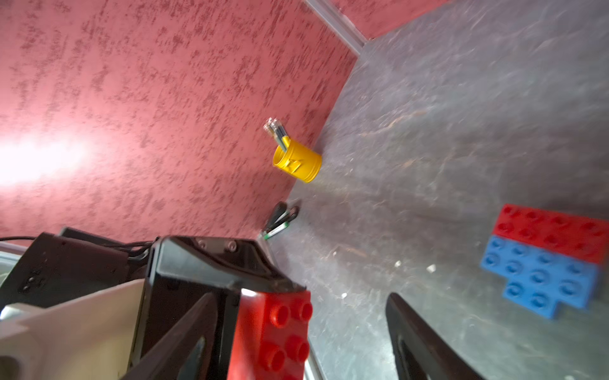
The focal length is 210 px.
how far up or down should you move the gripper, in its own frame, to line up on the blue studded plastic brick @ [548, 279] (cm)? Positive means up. -5.0
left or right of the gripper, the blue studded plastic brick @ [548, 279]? right
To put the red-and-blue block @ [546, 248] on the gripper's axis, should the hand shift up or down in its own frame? down
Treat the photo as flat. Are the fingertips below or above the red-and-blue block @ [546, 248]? below
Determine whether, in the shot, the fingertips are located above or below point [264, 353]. above
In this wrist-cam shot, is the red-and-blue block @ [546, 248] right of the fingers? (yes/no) yes
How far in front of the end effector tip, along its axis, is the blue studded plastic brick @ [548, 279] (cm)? 6.0
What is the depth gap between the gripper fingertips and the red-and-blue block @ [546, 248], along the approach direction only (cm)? 7.5
